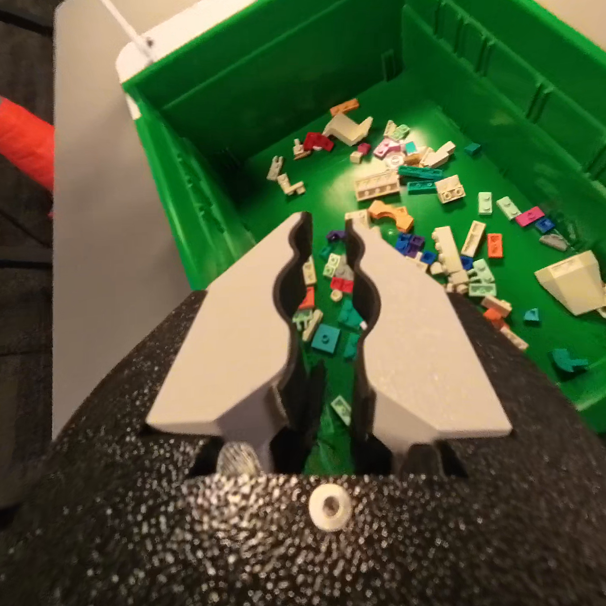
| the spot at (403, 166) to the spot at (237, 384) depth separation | 17.7 cm |
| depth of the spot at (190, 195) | 21.3 cm |
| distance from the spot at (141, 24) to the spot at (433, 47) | 35.9 cm |
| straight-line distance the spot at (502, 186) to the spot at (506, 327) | 10.1 cm |
